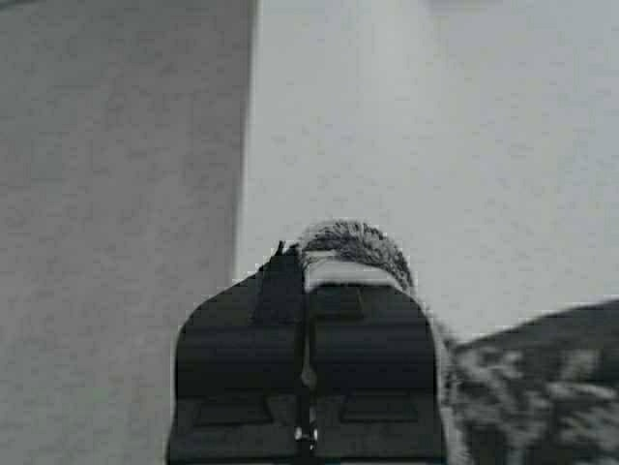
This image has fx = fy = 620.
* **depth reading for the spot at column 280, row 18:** 0.62 meters
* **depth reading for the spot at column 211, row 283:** 1.61 meters
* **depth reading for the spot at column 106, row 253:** 1.77 meters
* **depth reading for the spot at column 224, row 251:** 1.68 meters
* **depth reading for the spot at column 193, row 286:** 1.62 meters
